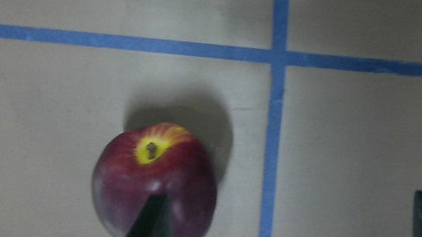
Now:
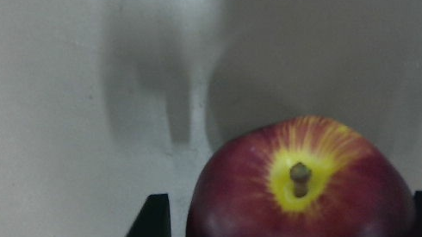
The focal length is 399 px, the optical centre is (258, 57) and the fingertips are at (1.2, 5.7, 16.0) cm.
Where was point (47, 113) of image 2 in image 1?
[45, 117]
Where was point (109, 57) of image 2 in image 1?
[78, 90]
